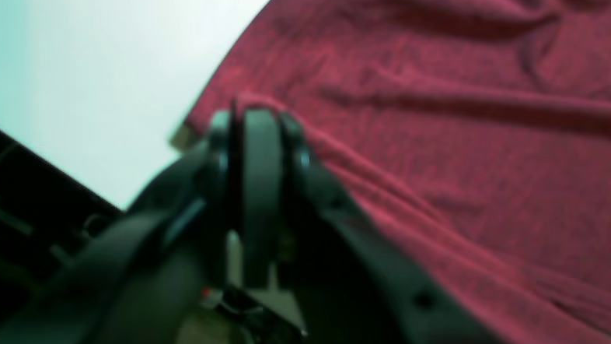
which nearer pixel (520,168) vs pixel (267,159) = Pixel (267,159).
pixel (490,1) to pixel (267,159) dist = 184 mm.
measured depth of pixel (70,131) = 181 mm.
depth at pixel (398,216) = 219 mm.
pixel (554,265) depth value = 241 mm.
pixel (490,1) depth (from camera) = 229 mm.
estimated depth of pixel (557,172) = 244 mm.
